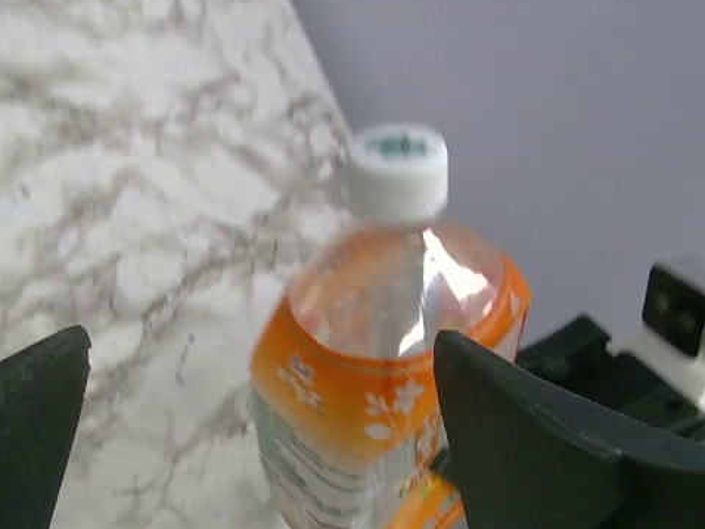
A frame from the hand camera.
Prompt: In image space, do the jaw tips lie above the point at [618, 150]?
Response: No.

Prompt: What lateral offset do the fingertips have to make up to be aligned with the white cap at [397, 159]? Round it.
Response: 4 cm right.

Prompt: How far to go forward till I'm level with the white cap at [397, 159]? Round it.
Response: Approximately 5 cm.

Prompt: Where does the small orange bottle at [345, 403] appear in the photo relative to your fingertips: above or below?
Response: The small orange bottle at [345, 403] appears below the fingertips in the photo.

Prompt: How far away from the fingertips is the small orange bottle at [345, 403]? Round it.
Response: The fingertips are 4 cm from the small orange bottle at [345, 403].

